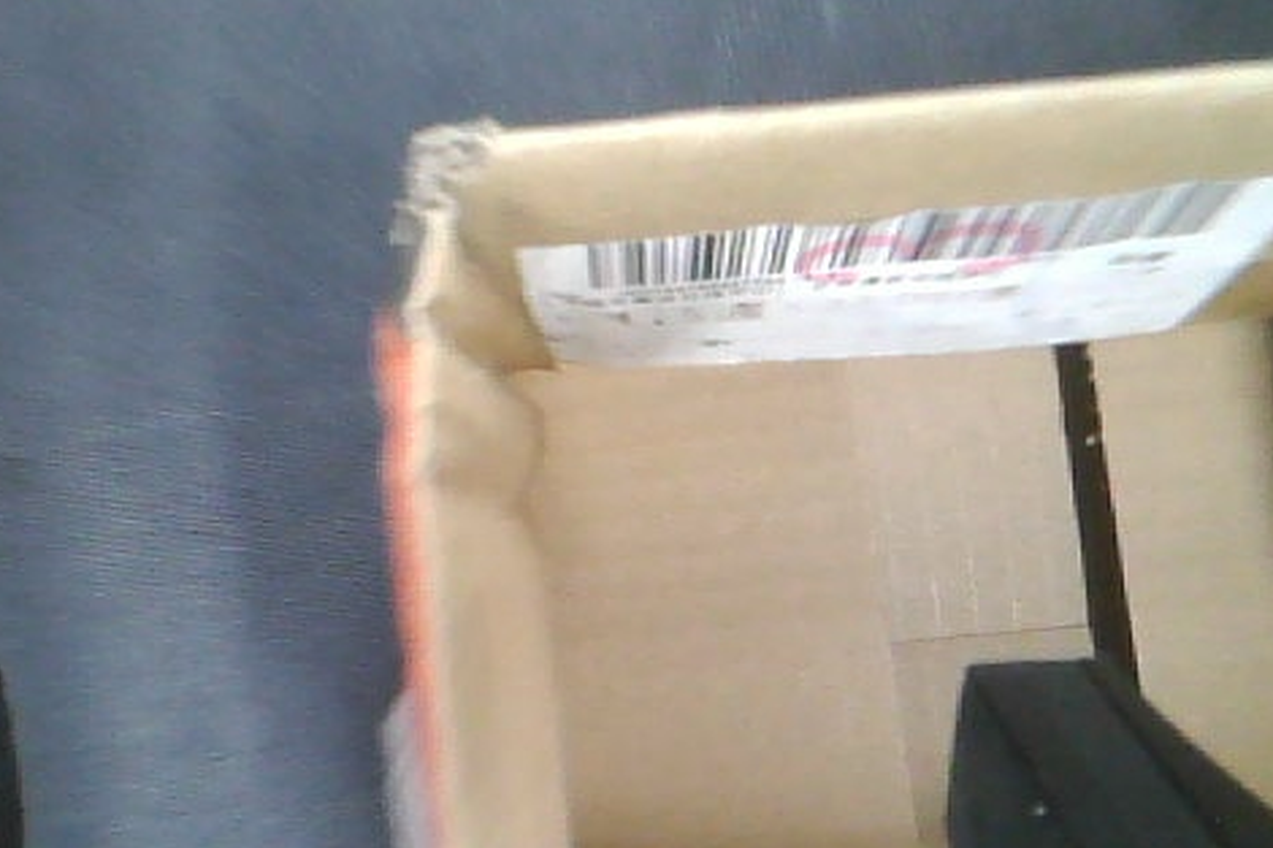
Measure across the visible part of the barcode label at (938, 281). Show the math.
Physical size ~ 10.4 cm
Edge pixels: (537, 322), (1262, 249)
Apparent size = sqrt((1262 - 537)**2 + (322 - 249)**2) = 729 px
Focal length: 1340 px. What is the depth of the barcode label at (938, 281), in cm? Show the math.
Distance = focal length * physical size / apparent size = 1340 * 10.4 / 729 = 19.1 cm
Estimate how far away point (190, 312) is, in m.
0.309
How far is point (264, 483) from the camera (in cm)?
30.1
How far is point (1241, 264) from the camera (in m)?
0.199
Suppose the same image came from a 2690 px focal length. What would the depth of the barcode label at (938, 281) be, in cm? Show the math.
Distance = focal length * physical size / apparent size = 2690 * 10.4 / 729 = 38.4 cm
